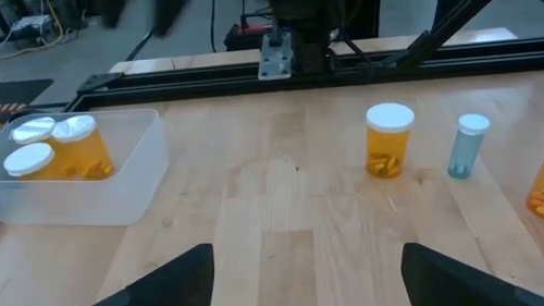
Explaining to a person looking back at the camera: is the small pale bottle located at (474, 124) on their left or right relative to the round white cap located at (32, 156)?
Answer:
left
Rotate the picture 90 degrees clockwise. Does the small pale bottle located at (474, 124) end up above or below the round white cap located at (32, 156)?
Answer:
below
